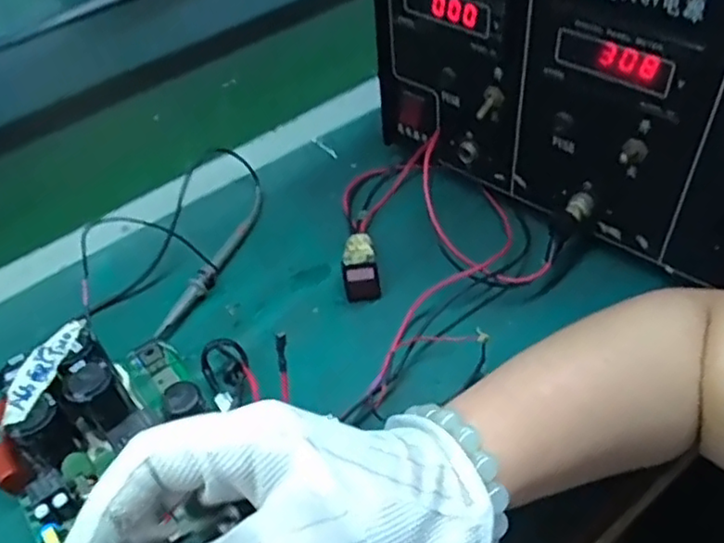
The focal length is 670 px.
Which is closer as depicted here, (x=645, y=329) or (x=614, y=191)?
(x=645, y=329)

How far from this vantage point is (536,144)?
1.560 feet

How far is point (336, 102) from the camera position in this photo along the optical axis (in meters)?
0.60

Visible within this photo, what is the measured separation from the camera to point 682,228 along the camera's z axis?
43.6 cm

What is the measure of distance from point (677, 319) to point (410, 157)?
0.924 ft

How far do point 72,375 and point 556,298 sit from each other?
1.062 ft

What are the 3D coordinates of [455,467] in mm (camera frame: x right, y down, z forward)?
(36, 75, 254)

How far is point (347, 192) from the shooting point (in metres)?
0.56

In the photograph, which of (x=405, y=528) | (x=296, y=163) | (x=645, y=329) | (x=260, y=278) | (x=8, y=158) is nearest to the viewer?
(x=405, y=528)

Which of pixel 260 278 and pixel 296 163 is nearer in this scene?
pixel 260 278

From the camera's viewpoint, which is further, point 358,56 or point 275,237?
point 358,56

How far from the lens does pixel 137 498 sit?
217mm

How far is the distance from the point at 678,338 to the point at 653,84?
154mm

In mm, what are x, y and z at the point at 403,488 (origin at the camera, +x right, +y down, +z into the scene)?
(15, 77, 238)

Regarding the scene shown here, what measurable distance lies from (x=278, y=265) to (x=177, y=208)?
8.7 centimetres

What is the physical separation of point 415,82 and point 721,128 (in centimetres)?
22.5

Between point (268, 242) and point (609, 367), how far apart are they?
0.30m

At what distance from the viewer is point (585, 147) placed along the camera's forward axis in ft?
1.47

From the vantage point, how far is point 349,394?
0.47m

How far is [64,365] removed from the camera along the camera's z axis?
0.40 meters

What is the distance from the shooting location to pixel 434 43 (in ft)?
1.57

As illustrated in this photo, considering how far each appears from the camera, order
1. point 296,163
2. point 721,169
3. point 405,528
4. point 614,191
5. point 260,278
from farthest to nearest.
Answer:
point 296,163
point 260,278
point 614,191
point 721,169
point 405,528

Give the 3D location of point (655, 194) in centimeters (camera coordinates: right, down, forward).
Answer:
(19.0, -5.0, 43.2)
